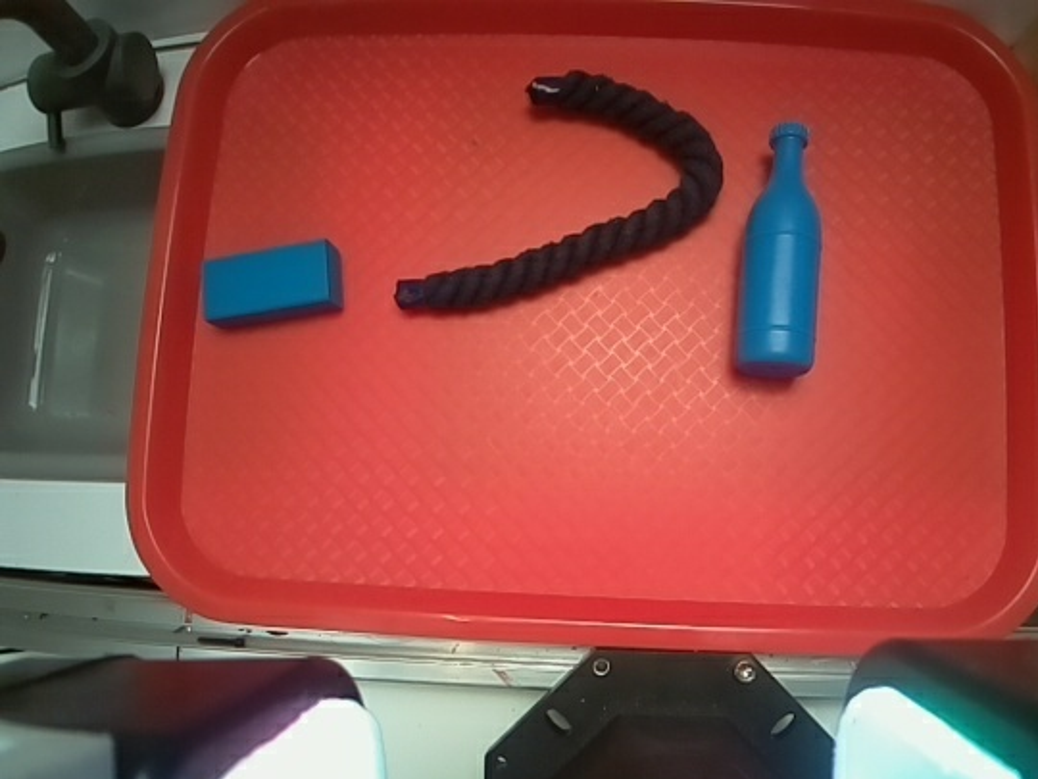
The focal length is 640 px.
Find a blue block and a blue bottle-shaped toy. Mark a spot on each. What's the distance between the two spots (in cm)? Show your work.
Blue block: at (275, 281), depth ~ 27.9 cm
Blue bottle-shaped toy: at (775, 254), depth ~ 26.5 cm
Gap across the image ~ 21.9 cm
Depth gap = 27.9 - 26.5 = 1.4 cm
Straight-line distance = sqrt(gap across the image**2 + depth gap**2) = sqrt(21.9**2 + 1.4**2) = 21.9 cm
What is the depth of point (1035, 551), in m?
0.266
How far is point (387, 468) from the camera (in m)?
0.286
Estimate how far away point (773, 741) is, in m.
0.243
